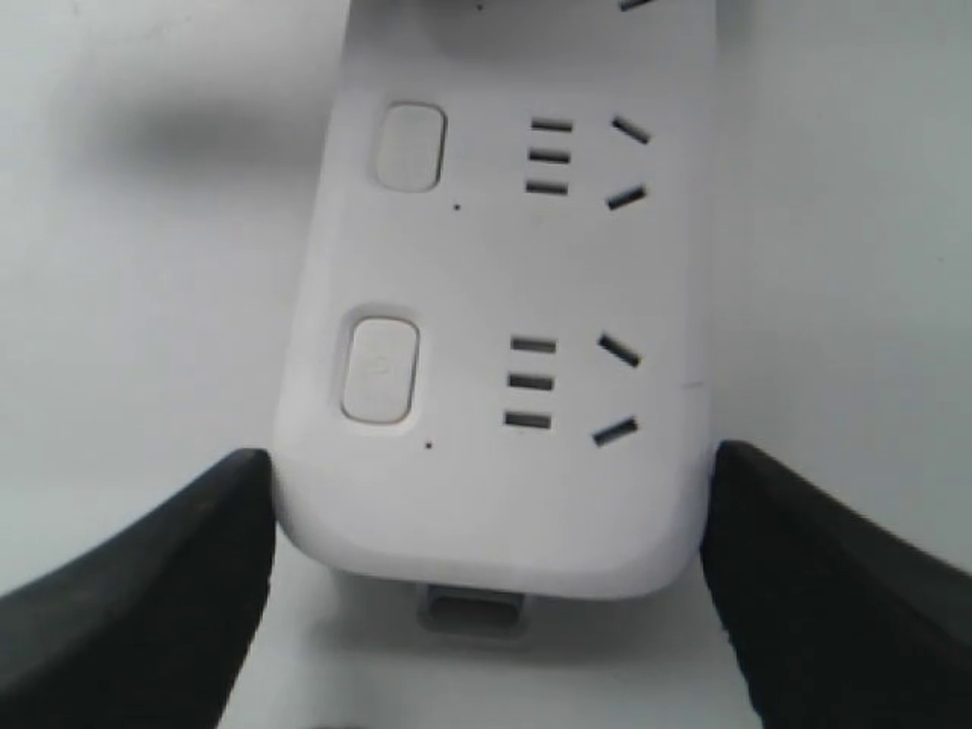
the end switch at (380, 368) → the power strip at (501, 304) length: 2.0 cm
the end switch grasp width: 1.0 cm
the end switch overall length: 1.5 cm
